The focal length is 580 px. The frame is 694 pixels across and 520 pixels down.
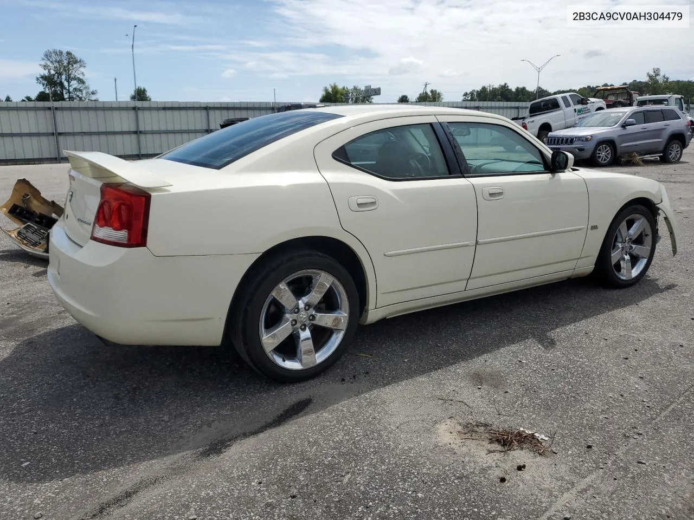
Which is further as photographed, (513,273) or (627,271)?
(627,271)

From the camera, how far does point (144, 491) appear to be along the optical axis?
240 cm

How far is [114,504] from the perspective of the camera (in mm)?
2316

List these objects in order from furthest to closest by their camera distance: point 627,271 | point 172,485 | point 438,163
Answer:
point 627,271
point 438,163
point 172,485

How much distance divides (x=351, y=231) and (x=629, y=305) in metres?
2.75

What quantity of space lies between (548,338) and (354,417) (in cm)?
177

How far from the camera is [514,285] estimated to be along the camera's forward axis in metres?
4.31

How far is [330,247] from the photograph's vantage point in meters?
3.44

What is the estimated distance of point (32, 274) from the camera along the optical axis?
18.5 feet

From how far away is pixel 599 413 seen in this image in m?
3.05

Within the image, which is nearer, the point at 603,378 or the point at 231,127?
the point at 603,378

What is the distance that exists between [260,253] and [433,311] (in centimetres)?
198

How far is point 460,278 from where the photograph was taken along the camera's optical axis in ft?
12.9

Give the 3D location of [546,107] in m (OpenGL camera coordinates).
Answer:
(7.93, 6.08, -23.08)

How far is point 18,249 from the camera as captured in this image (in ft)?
22.0

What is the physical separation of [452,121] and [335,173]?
1.14 m

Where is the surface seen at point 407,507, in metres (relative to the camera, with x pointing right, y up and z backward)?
(0.24, -0.99, -2.31)

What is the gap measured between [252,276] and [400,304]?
107cm

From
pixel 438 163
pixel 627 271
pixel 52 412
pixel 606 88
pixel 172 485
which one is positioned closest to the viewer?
pixel 172 485

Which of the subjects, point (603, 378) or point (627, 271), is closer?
point (603, 378)

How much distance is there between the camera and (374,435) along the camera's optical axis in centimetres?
283

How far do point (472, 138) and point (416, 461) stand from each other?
2431mm

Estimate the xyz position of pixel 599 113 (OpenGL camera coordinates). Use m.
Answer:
(7.74, 4.50, -17.78)
